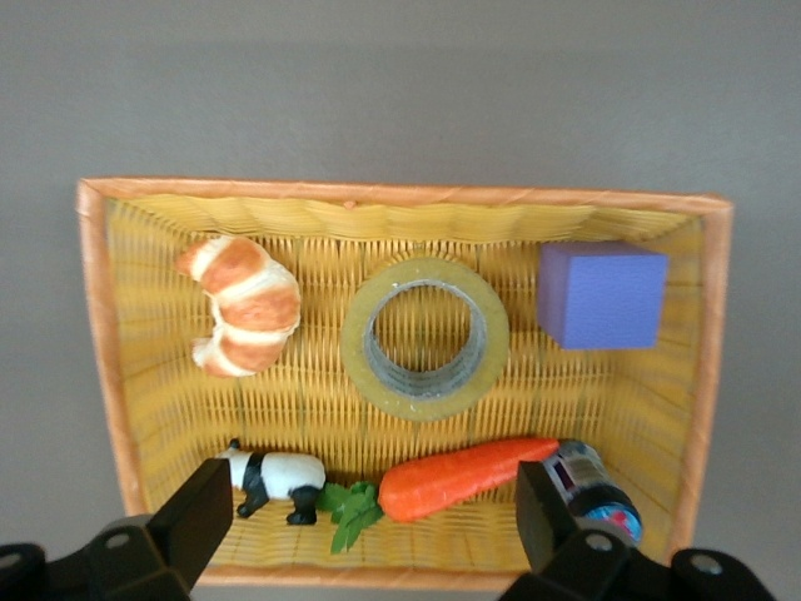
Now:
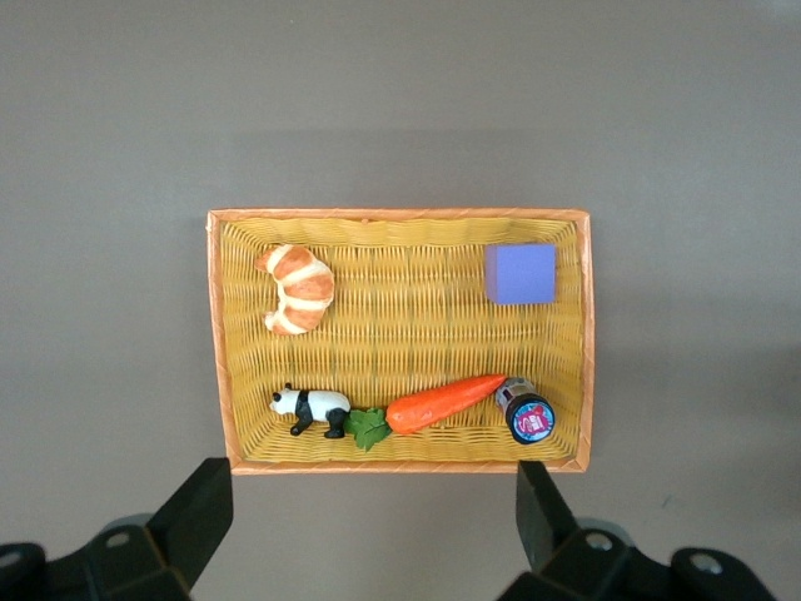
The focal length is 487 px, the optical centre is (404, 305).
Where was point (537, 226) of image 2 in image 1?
[635, 219]
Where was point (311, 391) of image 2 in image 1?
[267, 454]
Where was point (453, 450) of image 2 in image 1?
[477, 546]
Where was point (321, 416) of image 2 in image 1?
[281, 494]
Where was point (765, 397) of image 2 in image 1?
out of view
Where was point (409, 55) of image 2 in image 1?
out of view
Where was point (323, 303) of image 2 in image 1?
[282, 334]
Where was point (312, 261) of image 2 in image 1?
[264, 265]
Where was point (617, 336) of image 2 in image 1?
[725, 381]
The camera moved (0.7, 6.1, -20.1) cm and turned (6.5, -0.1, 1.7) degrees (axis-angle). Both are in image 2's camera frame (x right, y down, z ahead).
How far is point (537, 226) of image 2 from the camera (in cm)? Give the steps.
In image 1: (635, 219)
Lens distortion: small
With the camera's turn undone = (635, 219) rotated by (-6.5, 0.1, -1.7) degrees = (631, 268)
Disparity in x = 631 − 537 = 94 px
Pixels from centre = 631 − 404 = 227 px
Depth = (focal length × move right − pixels from centre × move ahead) ÷ disparity = (487 × 0.7 − 227 × (-20.1)) ÷ 94 = (340.9 − (-4562.7)) ÷ 94 = 4903.6 ÷ 94 = 52.2 cm
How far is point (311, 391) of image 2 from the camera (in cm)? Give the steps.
In image 1: (267, 454)
Lens distortion: small
With the camera's turn undone = (267, 454) rotated by (-6.5, 0.1, -1.7) degrees = (268, 521)
Disparity in y = 521 − 391 = 130 px
Pixels from centre = 521 − 305 = 216 px
Depth = (focal length × move down − pixels from centre × move ahead) ÷ disparity = (487 × 6.1 − 216 × (-20.1)) ÷ 130 = (2970.7 − (-4341.6)) ÷ 130 = 7312.3 ÷ 130 = 56.2 cm
